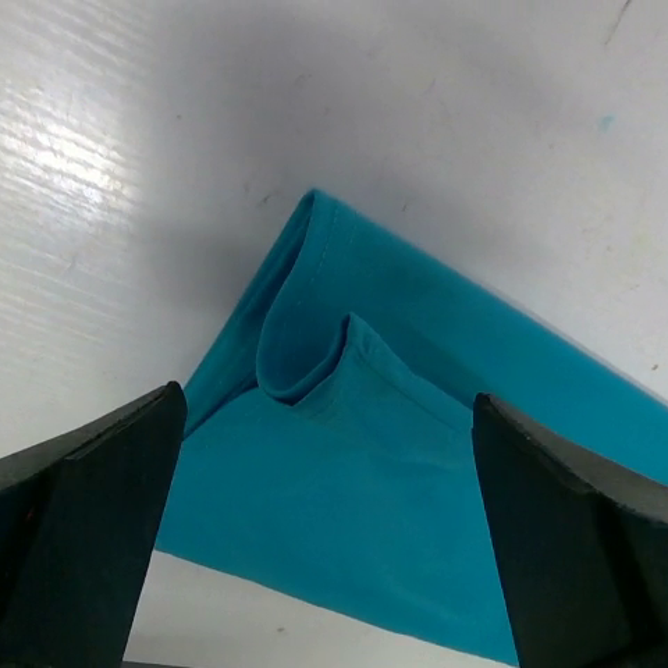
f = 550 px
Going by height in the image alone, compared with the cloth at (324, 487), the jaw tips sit higher.
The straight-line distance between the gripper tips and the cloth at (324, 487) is 12.9 cm.
